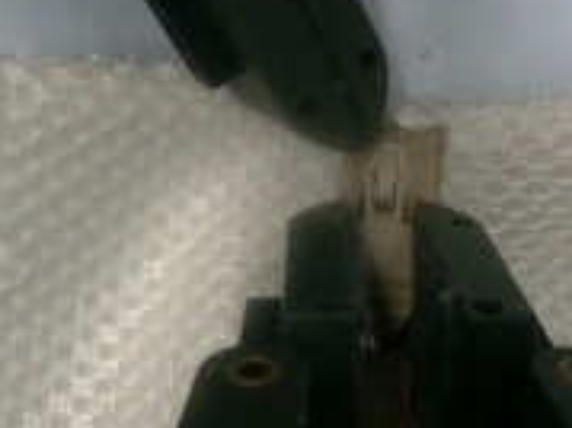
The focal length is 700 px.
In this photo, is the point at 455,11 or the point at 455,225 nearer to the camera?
the point at 455,225

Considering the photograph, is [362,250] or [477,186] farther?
[477,186]

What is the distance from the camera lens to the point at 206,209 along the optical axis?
0.118 metres

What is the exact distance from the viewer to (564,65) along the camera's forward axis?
127 mm

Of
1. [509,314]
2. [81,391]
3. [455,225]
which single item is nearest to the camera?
[509,314]

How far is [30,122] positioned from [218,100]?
0.106 feet

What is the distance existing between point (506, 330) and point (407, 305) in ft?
0.086

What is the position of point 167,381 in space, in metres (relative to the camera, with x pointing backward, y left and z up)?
(-0.113, 0.019, -0.027)

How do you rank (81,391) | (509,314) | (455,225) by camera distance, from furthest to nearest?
(81,391)
(455,225)
(509,314)

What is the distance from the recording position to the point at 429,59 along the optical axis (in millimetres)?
127

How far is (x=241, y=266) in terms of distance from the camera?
0.116 m

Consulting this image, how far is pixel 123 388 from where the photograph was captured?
11.2 cm

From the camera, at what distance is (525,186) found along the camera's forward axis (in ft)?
0.393

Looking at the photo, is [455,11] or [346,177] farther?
[455,11]

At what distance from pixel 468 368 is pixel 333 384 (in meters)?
0.014

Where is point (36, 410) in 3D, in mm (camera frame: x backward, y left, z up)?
(-111, 40, -31)

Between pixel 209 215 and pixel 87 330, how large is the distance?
0.027 m

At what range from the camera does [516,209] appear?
119 mm

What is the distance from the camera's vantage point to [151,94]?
12.1 centimetres

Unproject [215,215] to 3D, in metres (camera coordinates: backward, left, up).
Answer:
(-0.118, 0.012, 0.000)

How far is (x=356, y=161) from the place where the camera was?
0.337 feet

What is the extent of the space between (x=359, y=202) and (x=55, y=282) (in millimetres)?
52

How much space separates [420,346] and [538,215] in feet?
0.154
